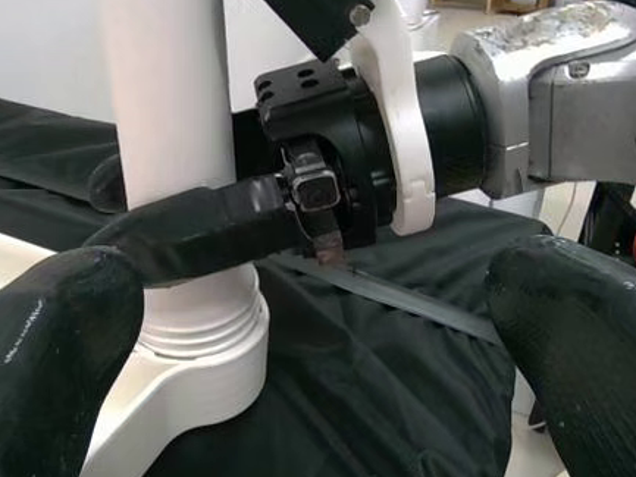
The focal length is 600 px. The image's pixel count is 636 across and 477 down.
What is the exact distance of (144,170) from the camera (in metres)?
0.173

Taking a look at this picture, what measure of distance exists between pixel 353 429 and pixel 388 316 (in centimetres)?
6.4

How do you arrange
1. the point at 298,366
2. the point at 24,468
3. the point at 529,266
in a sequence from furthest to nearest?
the point at 298,366 → the point at 529,266 → the point at 24,468

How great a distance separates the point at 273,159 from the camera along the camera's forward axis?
0.192m

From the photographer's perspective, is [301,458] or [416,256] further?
[416,256]

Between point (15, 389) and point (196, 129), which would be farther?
point (196, 129)

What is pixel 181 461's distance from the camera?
8.18 inches

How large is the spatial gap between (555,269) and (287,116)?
0.104 metres

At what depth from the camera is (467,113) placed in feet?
0.606

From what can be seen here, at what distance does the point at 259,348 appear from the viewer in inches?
8.51

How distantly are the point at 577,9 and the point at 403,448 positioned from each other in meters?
0.156

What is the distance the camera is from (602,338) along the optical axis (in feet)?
0.251

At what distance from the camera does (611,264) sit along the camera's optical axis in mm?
84

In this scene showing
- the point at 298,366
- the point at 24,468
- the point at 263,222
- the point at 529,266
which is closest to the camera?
the point at 24,468

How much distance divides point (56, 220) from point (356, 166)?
0.197m

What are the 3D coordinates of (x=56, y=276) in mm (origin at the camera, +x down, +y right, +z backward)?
(5, -35, -77)

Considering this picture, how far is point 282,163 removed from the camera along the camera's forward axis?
0.182 meters

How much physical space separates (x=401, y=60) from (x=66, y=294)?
119 millimetres

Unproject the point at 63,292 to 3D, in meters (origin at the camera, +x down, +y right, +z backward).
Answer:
(0.007, -0.033, -0.074)

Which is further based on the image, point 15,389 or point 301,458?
point 301,458

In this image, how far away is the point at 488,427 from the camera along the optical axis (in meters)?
0.230

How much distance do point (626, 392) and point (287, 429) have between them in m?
0.164

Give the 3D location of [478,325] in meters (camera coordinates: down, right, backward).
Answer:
(0.037, 0.069, -0.267)
